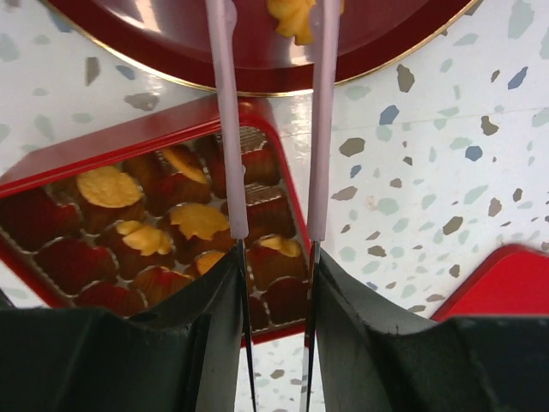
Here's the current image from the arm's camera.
Query: How far forward must the end effector still travel before its fingertips draw even with the dark red plate @ (x=157, y=34)? (Unit: inches) No need to be exact. Answer in a sentence.
Result: The approach-axis offset between the TCP and the dark red plate @ (x=157, y=34) is 5 inches.
Query: The dark red plate @ (x=157, y=34): left or right of the hand? Answer in a sentence.
Result: To line up with the dark red plate @ (x=157, y=34), the gripper must shift left.
